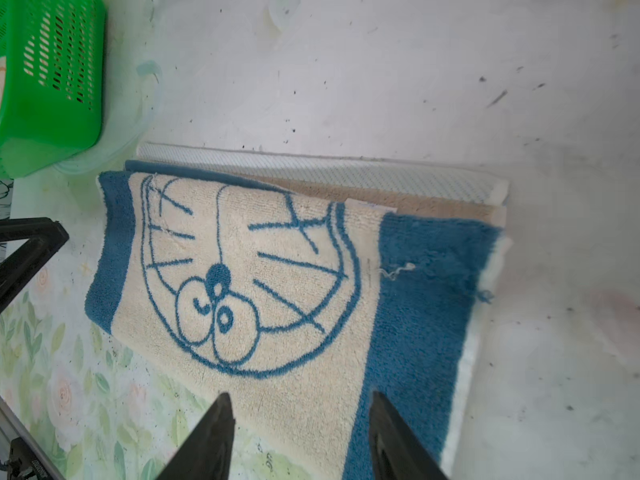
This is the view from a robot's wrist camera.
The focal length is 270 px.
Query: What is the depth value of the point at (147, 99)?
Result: 30.3 cm
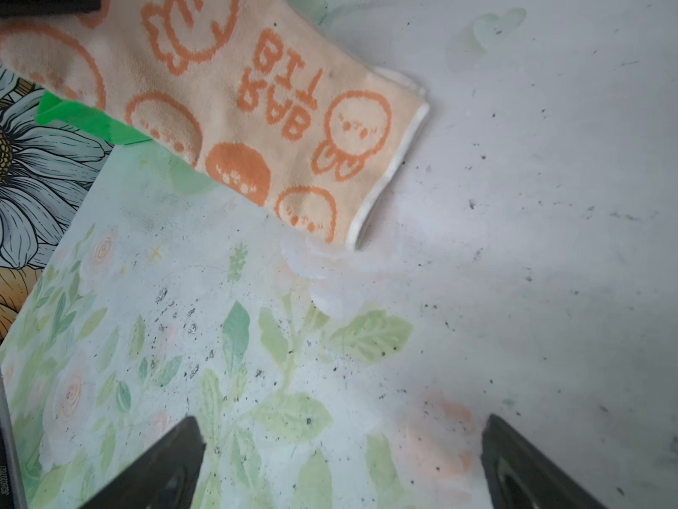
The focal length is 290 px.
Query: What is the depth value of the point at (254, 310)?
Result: 22.5 cm
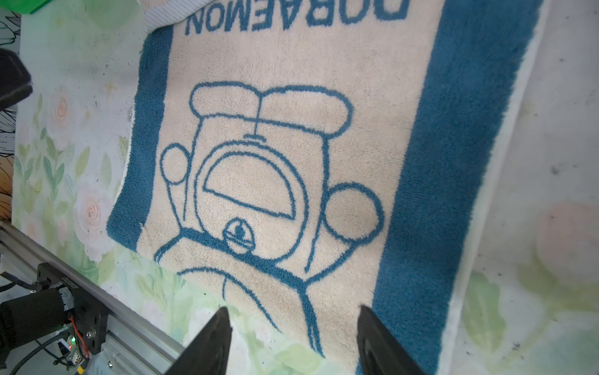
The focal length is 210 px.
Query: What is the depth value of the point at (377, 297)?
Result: 16.0 cm
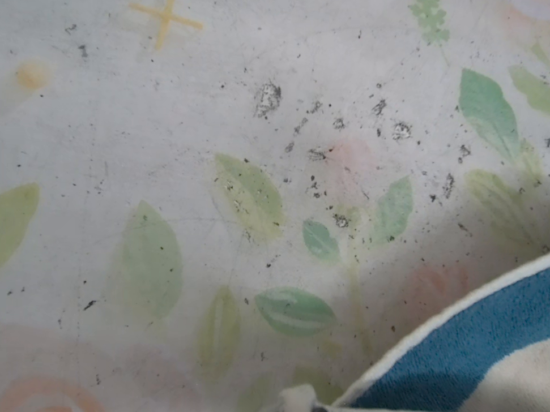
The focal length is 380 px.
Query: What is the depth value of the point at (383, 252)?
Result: 18.2 cm
